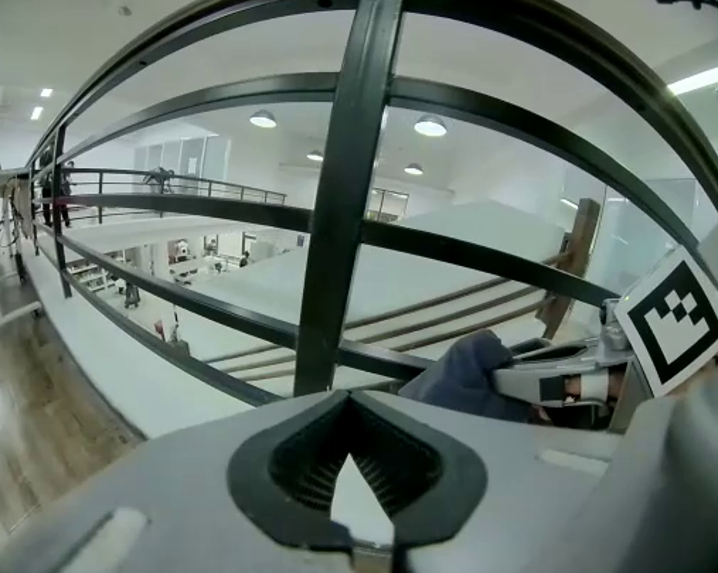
Measured from the camera, the closer of the spot at column 519, row 333 and the spot at column 320, row 386 is the spot at column 320, row 386.
From the camera's viewpoint, the farther of the spot at column 356, row 336 and the spot at column 162, row 222 is the spot at column 162, row 222.
Straight-line distance, the spot at column 519, row 333 to the spot at column 356, row 336: 1.5 m.
From the lens, the spot at column 412, row 268 is about 1.7 m away.
